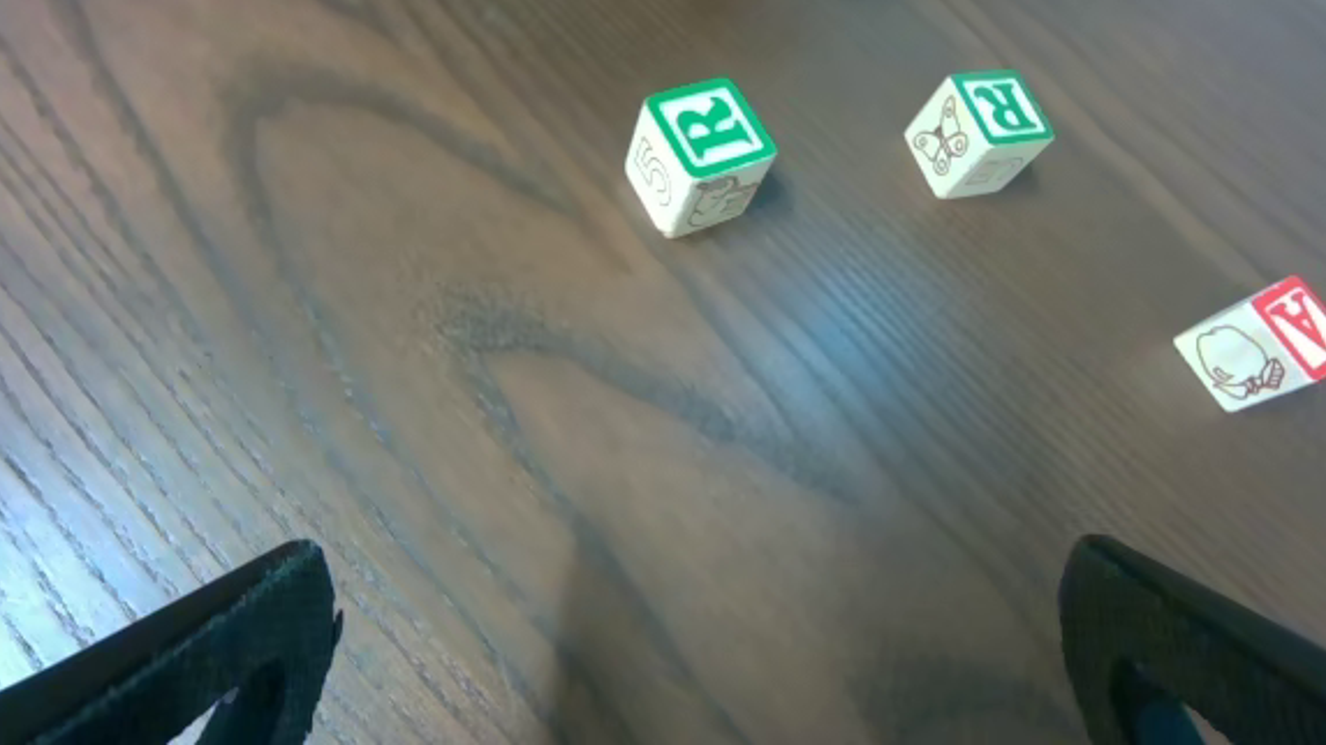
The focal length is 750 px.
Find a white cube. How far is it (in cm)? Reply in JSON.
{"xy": [1271, 348], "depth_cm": 23.0}
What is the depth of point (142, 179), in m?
0.191
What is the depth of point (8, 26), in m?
0.200
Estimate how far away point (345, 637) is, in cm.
15.9
